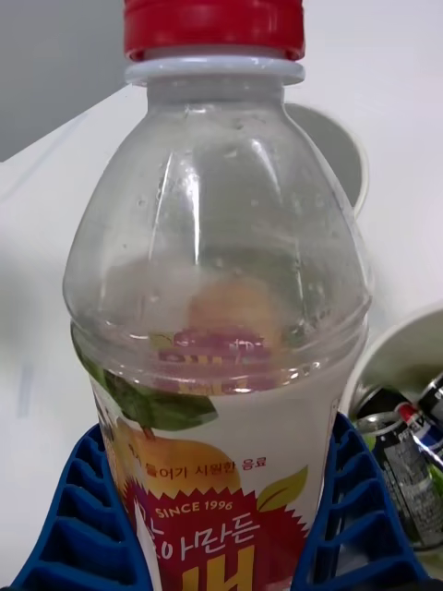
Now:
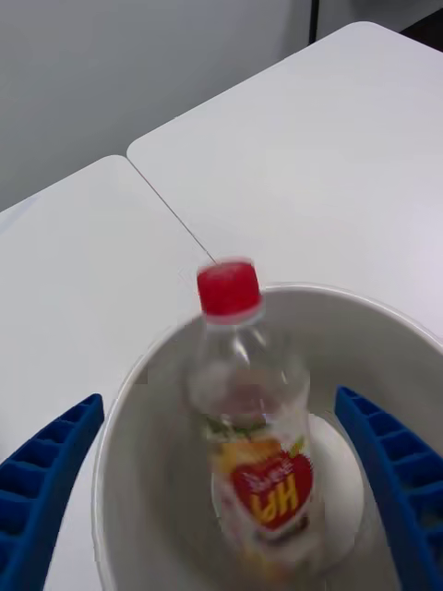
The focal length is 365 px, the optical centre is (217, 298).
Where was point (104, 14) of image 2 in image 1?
out of view
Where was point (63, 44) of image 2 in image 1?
out of view
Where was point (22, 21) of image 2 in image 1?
out of view
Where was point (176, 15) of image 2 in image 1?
out of view
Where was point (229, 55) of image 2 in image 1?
out of view
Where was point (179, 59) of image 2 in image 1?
out of view
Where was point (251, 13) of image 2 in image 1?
out of view
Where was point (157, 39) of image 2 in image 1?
out of view
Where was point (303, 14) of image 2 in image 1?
out of view
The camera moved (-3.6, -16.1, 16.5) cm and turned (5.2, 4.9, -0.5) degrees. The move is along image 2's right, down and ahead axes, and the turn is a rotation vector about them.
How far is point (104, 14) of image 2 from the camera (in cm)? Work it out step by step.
In image 1: out of view, so can't triangulate
Depth ≈ 110.6 cm
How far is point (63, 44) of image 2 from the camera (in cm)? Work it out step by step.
In image 1: out of view, so can't triangulate
Depth ≈ 108.9 cm
